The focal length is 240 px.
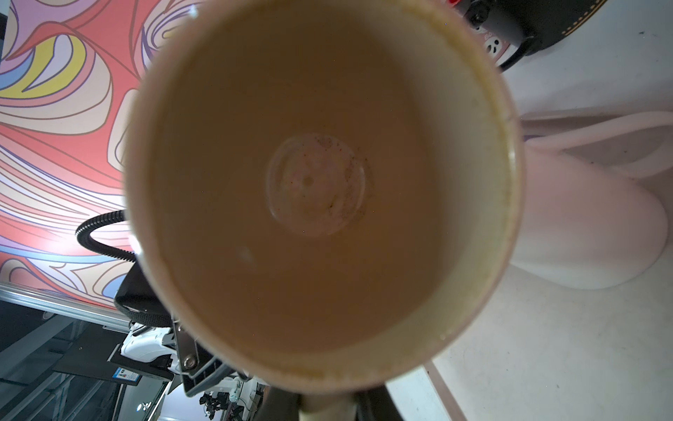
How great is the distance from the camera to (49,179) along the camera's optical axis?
0.61 metres

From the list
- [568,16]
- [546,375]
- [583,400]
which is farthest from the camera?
[568,16]

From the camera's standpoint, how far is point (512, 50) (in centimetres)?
30.4

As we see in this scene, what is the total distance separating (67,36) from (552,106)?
94.4 centimetres

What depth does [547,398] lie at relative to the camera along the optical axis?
166 mm

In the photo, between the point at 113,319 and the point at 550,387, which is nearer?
the point at 550,387

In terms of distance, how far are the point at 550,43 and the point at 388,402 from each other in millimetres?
362

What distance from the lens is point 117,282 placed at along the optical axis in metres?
0.68

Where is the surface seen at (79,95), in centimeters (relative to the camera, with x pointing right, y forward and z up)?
(-60.7, 58.5, 26.8)

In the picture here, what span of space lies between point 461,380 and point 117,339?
3.181ft

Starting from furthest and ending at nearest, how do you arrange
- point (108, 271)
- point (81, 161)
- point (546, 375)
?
point (108, 271)
point (81, 161)
point (546, 375)

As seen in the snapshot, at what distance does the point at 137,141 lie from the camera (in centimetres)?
4.8

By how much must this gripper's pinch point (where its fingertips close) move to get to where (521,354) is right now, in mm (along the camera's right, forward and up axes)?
(161, 95, -59)

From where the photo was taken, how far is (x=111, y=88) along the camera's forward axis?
59.3 cm

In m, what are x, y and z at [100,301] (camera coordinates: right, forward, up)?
(-0.647, 0.685, -0.250)

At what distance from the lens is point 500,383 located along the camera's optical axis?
0.647ft

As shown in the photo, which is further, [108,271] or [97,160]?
[108,271]

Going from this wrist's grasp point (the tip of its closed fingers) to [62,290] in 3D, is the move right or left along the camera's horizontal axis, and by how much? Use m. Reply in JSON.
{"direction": "left", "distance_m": 0.735}

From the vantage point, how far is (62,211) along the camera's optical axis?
0.63 m

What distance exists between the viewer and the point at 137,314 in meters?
0.22

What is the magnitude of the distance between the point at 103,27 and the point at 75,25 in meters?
0.06

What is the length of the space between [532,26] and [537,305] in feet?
0.84

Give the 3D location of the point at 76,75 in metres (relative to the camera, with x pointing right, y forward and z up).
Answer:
(-0.603, 0.577, 0.310)

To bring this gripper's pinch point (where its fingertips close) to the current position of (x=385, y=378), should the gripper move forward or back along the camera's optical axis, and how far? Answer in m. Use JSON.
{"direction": "back", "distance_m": 0.039}

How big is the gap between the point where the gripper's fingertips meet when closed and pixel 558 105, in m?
0.30

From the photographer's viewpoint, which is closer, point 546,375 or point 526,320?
point 546,375

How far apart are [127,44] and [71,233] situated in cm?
49.1
